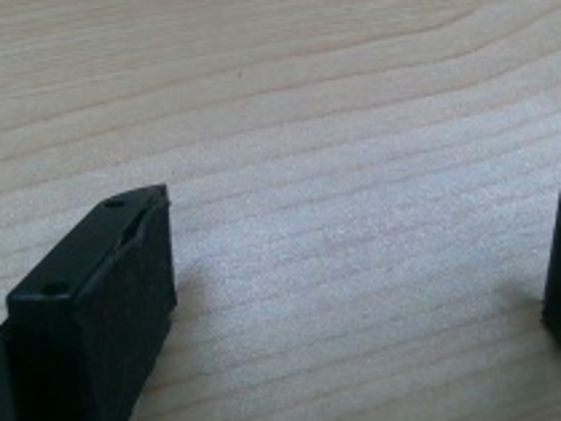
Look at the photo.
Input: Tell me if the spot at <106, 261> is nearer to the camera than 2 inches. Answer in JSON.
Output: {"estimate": false}
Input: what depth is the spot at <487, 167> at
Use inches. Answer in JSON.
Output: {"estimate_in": 4.8}
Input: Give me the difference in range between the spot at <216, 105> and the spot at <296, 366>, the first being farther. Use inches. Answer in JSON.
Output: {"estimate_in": 1.0}
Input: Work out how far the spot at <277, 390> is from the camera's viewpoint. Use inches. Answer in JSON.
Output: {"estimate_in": 4.0}
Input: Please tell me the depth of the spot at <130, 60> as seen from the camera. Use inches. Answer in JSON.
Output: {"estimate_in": 5.4}
